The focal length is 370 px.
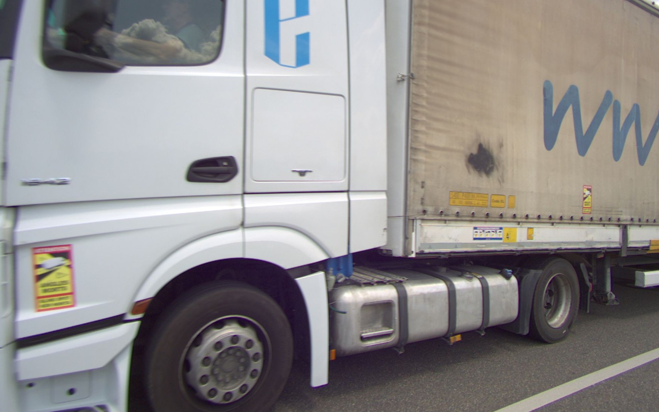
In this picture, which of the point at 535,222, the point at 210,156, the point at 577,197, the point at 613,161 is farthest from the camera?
the point at 613,161

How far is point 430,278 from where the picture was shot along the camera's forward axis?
377 cm

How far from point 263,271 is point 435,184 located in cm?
165

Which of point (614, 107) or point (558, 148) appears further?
point (614, 107)

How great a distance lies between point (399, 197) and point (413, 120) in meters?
0.63

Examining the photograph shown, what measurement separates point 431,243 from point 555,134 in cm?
213

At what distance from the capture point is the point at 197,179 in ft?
7.46

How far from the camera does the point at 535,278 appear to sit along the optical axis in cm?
403

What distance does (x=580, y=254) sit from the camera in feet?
14.1

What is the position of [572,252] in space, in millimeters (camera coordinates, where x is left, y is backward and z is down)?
(-2740, -4231, 503)

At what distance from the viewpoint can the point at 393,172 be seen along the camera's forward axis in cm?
295

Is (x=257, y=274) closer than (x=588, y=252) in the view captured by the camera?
Yes

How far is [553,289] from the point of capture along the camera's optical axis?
408 cm

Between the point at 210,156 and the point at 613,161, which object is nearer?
the point at 210,156

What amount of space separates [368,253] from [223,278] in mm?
1100

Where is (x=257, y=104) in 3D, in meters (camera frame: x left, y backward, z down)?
(0.50, -2.59, -0.68)

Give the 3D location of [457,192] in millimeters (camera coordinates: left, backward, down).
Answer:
(-1175, -3451, -117)

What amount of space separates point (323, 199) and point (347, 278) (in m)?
1.05

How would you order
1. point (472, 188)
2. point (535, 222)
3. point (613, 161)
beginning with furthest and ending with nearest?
1. point (613, 161)
2. point (535, 222)
3. point (472, 188)

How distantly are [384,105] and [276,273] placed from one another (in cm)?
148

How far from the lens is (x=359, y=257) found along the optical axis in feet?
9.16

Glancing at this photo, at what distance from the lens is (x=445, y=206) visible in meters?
3.25

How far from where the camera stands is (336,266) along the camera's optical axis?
2.69m
